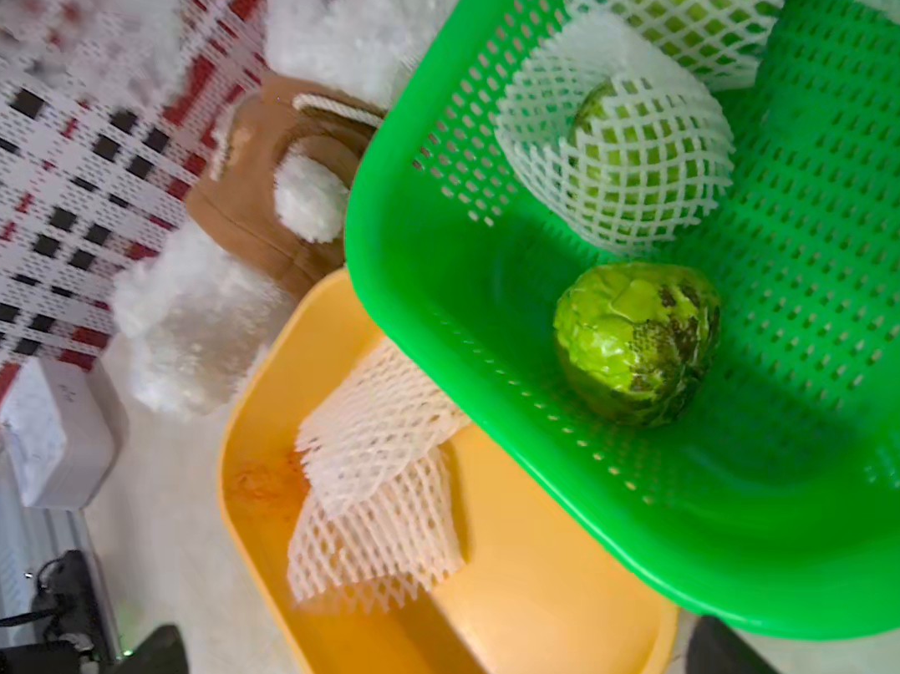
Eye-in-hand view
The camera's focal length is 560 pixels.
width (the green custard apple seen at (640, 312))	6.1 cm.
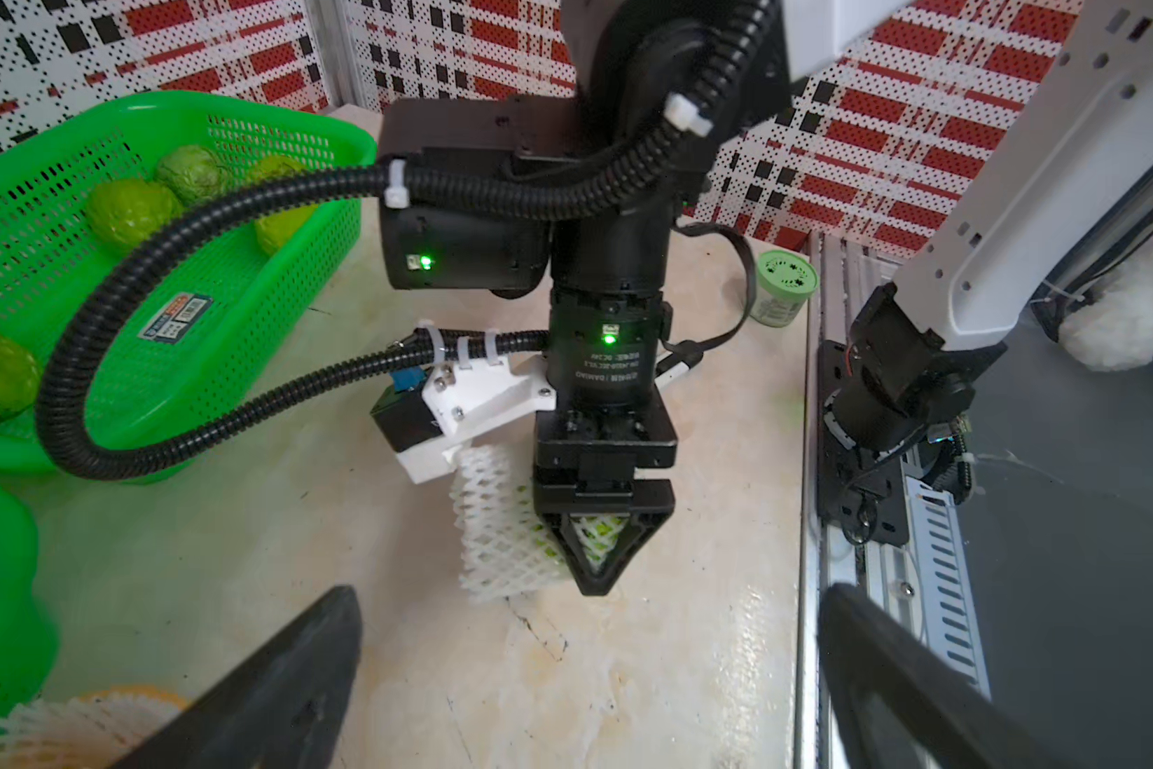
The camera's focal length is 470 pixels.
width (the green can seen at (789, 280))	5.7 cm.
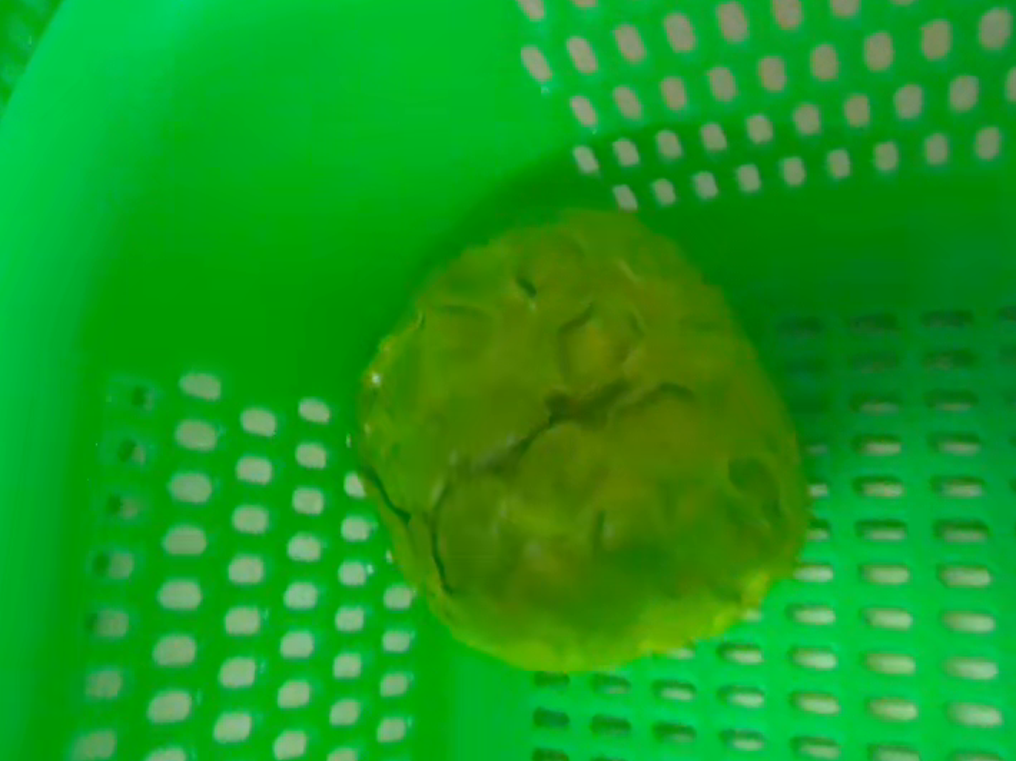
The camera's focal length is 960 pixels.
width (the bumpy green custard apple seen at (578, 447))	5.7 cm.
